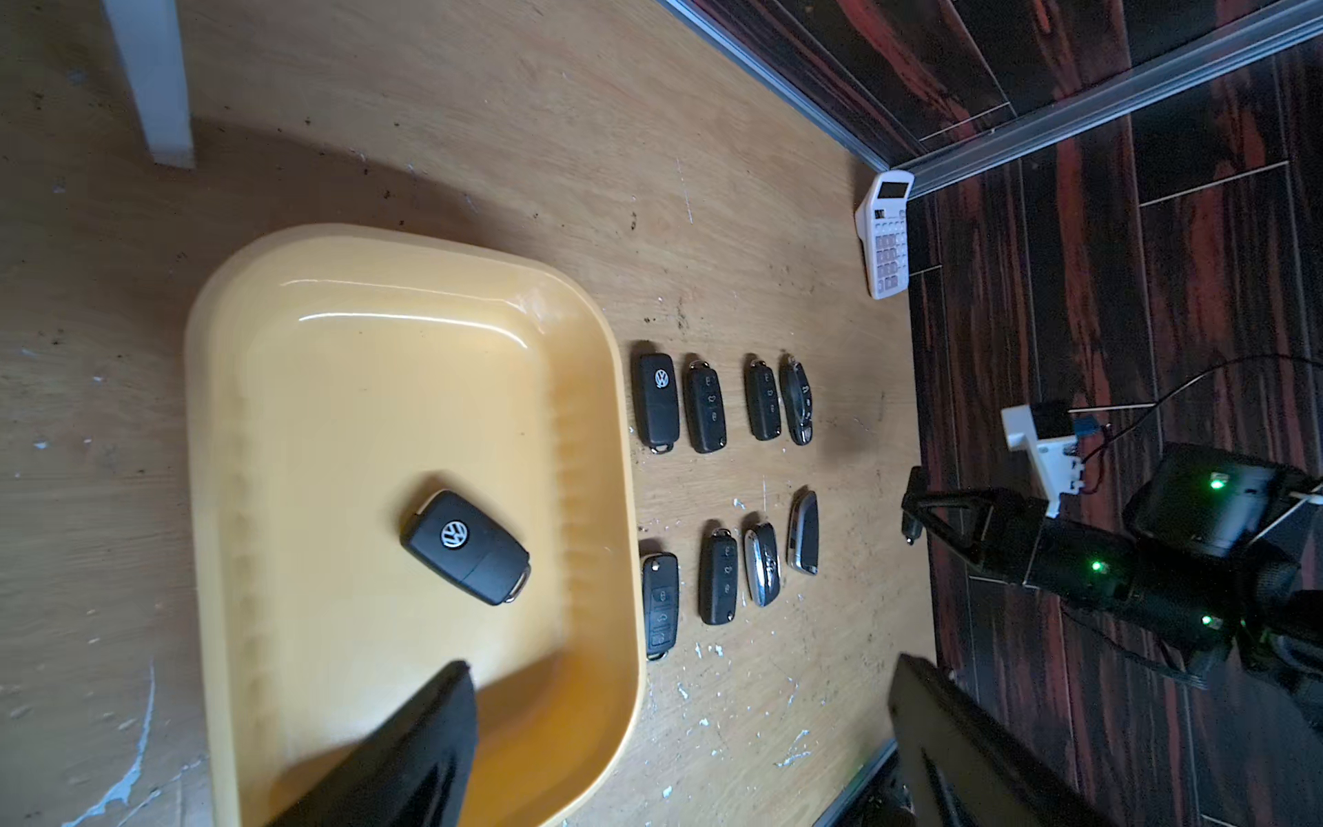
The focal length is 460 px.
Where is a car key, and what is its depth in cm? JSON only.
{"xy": [452, 538], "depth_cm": 23.3}
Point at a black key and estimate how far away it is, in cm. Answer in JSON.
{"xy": [760, 380], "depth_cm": 43.2}
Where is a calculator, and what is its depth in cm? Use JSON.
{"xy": [879, 216], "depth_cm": 62.0}
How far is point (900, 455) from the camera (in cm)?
68.7
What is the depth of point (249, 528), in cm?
19.4
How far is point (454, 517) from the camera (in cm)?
23.5
